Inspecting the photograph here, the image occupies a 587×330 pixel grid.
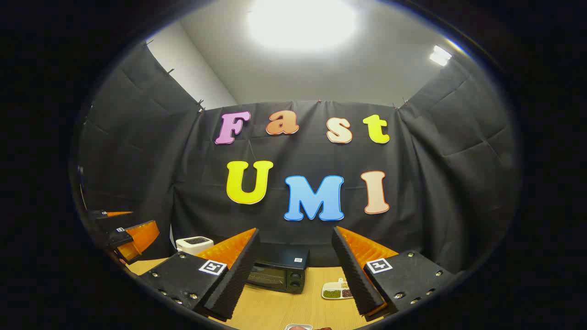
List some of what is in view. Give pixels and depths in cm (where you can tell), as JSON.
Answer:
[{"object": "black electric oven", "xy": [279, 274]}, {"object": "white toaster", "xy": [194, 244], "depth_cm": 51.3}, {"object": "light wooden table", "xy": [279, 307]}, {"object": "dish", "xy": [338, 291]}]

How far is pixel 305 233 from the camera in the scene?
2.403ft

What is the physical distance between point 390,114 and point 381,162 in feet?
1.72

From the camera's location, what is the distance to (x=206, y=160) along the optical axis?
946 mm

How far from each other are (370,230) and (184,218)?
1.26 meters

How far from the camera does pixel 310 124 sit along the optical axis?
0.98m

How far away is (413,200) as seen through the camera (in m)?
0.68

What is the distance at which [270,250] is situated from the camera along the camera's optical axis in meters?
0.56

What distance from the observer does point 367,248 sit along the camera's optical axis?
0.09 metres

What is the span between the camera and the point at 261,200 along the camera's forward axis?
0.83 meters

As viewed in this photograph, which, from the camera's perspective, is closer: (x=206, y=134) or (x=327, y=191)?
(x=327, y=191)

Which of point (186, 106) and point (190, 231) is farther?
point (186, 106)

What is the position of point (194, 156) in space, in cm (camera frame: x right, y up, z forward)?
(-79.1, 10.9, 96.6)

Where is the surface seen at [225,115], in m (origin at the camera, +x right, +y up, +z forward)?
(-0.554, 0.480, 1.028)

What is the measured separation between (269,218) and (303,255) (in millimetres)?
329

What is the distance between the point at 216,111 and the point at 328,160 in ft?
3.39

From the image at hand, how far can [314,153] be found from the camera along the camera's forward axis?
894 mm
